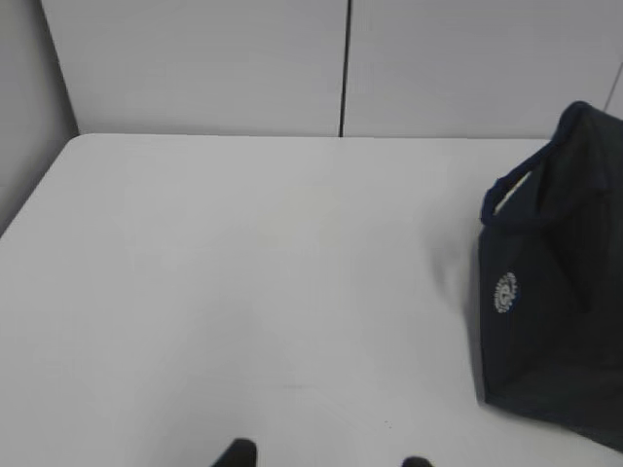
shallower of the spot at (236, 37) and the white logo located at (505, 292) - The white logo located at (505, 292).
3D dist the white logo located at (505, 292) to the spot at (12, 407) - 14.3 inches.
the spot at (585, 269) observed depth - 11.0 inches.
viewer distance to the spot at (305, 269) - 17.3 inches.
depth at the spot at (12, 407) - 13.5 inches.
